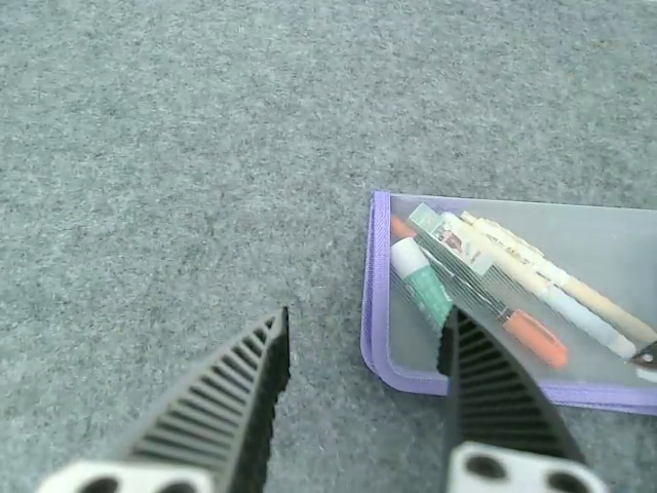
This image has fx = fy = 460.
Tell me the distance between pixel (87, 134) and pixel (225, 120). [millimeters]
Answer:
They're about 94 mm apart.
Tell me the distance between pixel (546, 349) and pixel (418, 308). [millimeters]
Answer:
They're about 82 mm apart.
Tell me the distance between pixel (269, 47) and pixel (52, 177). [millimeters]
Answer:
They're about 184 mm apart.
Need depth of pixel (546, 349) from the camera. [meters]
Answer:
About 0.286 m from the camera.
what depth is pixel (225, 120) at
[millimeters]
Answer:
Roughly 335 mm.
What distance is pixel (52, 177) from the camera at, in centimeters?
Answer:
I'd say 30.7 cm.
